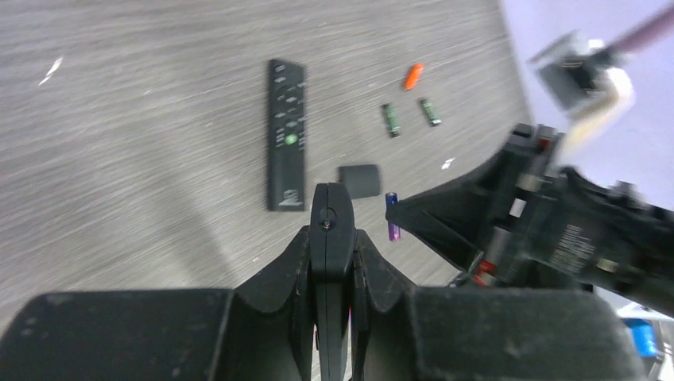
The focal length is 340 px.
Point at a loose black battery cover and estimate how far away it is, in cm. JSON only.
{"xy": [359, 179], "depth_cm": 39.5}
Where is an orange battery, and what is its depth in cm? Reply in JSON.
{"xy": [412, 75], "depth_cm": 45.6}
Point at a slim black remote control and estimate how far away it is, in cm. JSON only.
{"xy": [286, 163], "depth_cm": 33.4}
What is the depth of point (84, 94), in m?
0.26
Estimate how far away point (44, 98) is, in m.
0.24
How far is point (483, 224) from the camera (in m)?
0.22
